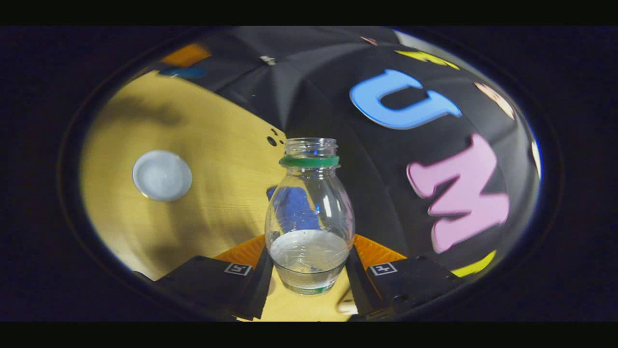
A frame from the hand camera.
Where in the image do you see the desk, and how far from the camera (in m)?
x=217, y=145, 0.30 m
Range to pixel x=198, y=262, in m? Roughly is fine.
0.07 m, roughly.
